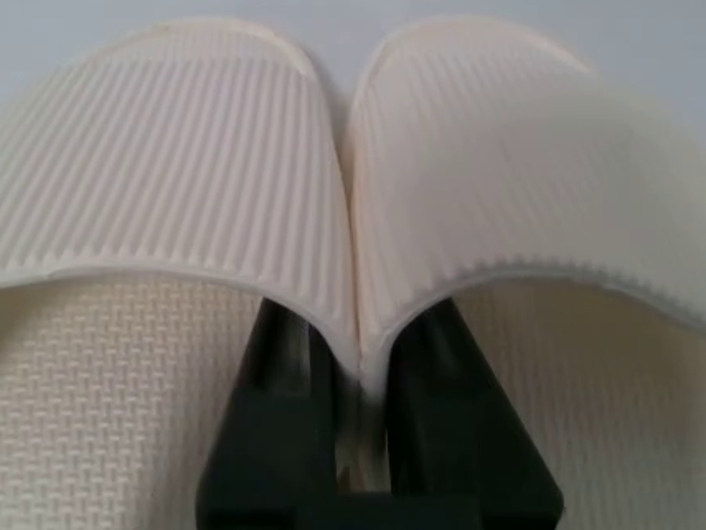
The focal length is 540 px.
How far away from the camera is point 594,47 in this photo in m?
0.22

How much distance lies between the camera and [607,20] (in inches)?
8.80

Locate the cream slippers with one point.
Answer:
(165,147)

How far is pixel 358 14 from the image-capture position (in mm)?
216

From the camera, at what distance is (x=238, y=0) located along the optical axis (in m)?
0.22
